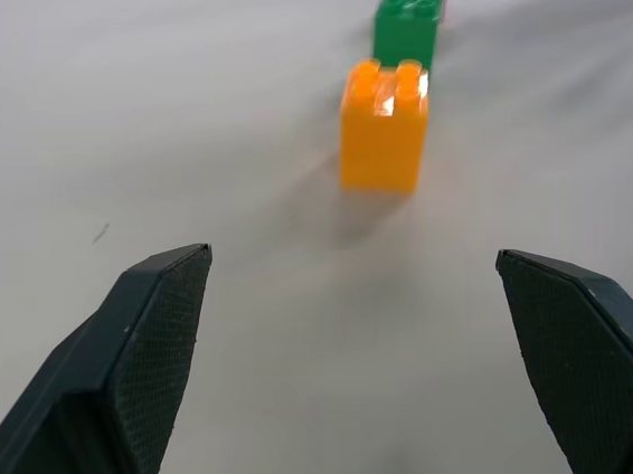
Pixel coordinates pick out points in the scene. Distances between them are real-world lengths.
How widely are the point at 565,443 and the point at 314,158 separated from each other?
6.01 inches

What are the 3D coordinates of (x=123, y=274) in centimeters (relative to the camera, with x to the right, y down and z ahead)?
(-3.3, 0.6, 7.5)

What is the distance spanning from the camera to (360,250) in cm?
16.1

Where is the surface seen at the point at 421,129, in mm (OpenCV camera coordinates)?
(40, -42, 170)

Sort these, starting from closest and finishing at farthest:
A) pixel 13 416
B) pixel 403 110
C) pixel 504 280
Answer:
pixel 13 416 → pixel 504 280 → pixel 403 110

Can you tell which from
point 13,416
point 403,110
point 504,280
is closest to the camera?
point 13,416

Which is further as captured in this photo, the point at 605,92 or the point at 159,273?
the point at 605,92

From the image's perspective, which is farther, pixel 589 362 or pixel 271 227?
pixel 271 227

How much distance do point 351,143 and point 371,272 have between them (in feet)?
0.185

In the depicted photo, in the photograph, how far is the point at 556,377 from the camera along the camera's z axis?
0.245 feet

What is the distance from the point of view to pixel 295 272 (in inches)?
6.11

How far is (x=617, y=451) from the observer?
0.061 meters

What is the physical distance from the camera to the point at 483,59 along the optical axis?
0.252 metres

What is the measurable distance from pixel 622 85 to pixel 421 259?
16.8 cm

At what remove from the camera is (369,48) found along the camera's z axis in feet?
0.888

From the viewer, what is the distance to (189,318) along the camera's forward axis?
3.31 inches

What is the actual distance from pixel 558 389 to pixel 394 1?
220 mm

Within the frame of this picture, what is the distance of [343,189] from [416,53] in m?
0.103

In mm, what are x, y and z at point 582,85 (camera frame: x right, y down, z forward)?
(141, -81, 229)

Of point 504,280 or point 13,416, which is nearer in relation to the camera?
point 13,416

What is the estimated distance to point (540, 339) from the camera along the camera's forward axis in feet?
0.264

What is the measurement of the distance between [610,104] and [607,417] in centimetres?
20.6

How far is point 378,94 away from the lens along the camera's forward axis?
17.7 centimetres
